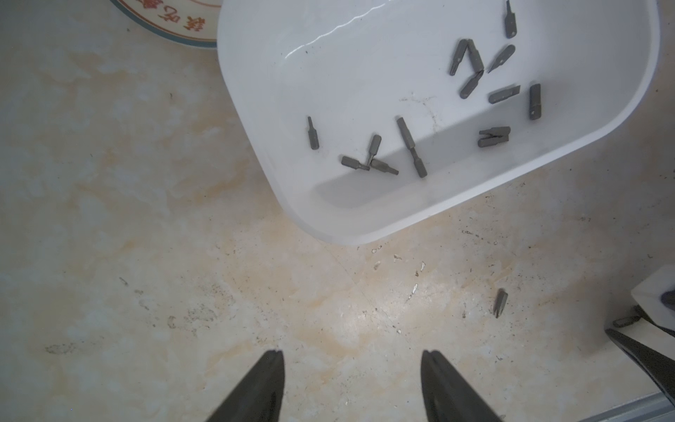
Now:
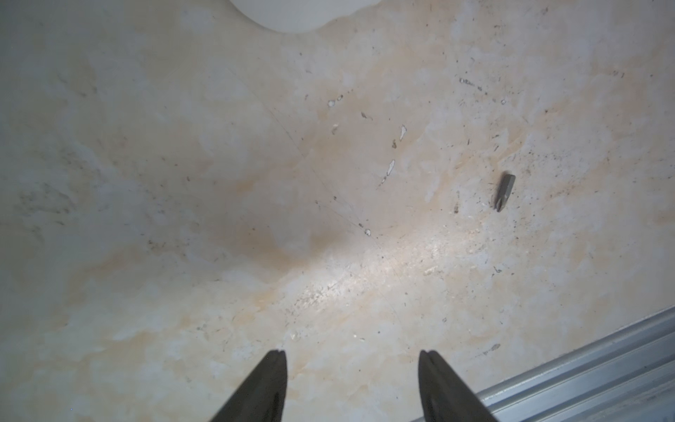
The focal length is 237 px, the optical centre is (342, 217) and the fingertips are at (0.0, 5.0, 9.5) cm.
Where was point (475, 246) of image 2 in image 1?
[480, 341]
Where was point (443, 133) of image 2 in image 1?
[452, 265]
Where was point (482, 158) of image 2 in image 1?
[482, 280]
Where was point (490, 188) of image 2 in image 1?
[490, 300]
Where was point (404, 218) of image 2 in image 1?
[425, 322]
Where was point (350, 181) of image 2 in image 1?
[387, 298]
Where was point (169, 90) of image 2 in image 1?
[275, 249]
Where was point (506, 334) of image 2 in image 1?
[510, 407]
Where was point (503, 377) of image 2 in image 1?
out of view
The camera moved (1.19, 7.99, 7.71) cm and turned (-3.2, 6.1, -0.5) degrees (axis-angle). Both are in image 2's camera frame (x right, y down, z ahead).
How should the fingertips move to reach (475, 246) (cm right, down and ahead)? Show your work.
Match in image 1: (480, 341)
Lens distortion: small, but non-square pixels can throw off triangulation
Depth ≈ 16.9 cm
Right of the camera ≈ 9.5 cm
Down from the camera ≈ 1.9 cm
From the fingertips = (right, down, depth) - fingertips = (9.5, 1.9, 16.9) - (0.0, 5.0, 9.5) = (9.5, -3.1, 7.4) cm
Would the fingertips close on that exact spot? no
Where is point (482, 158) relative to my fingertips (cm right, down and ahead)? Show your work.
Match in image 1: (482, 280)
Lens distortion: small, but non-square pixels can throw off triangulation
Depth ≈ 15.7 cm
Right of the camera ≈ 9.3 cm
Down from the camera ≈ -3.7 cm
From the fingertips = (right, down, depth) - fingertips = (9.3, -3.7, 15.7) - (0.0, 5.0, 9.5) = (9.3, -8.7, 6.2) cm
Would the fingertips close on that exact spot? no
